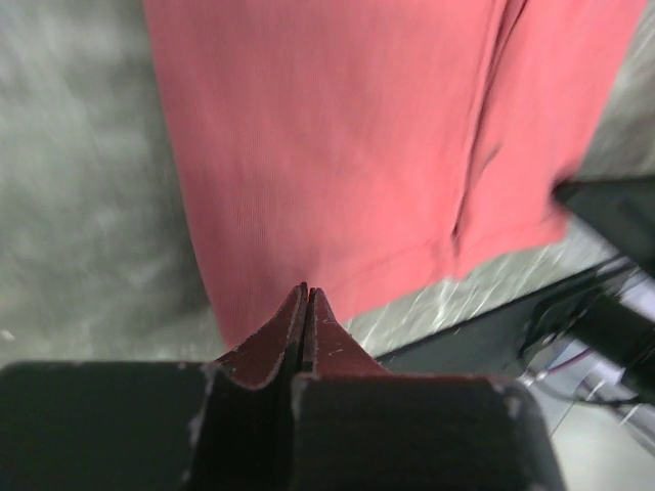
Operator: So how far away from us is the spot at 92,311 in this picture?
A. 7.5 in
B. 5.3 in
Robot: B
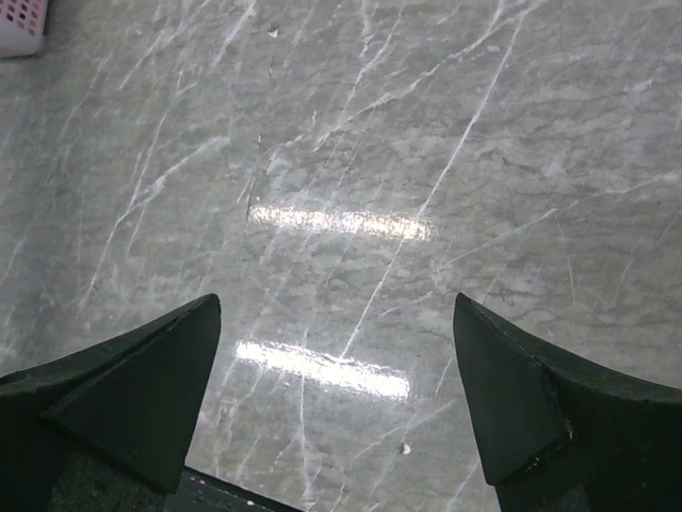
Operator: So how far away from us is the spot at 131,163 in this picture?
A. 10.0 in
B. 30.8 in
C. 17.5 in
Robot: C
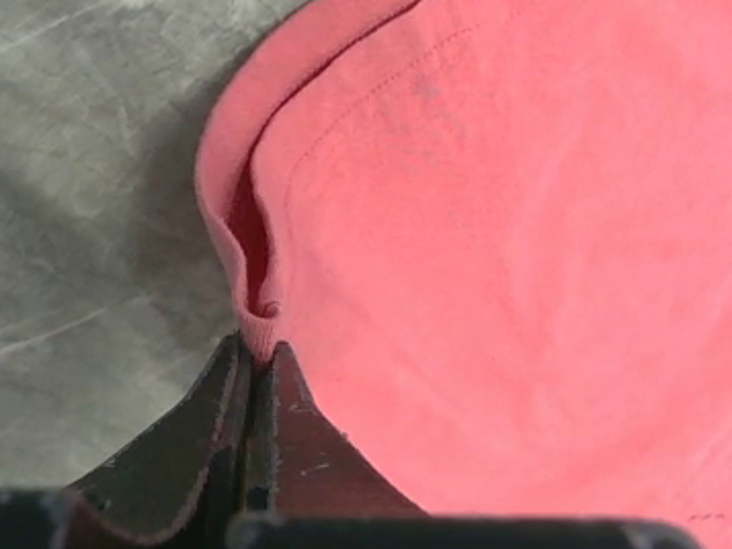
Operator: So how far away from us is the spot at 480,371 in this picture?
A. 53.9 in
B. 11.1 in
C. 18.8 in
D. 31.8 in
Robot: B
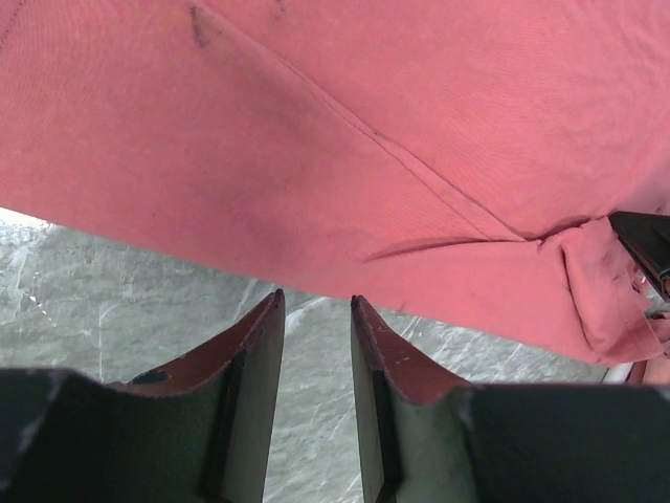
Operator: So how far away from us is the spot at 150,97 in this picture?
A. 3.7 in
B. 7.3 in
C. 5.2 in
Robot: B
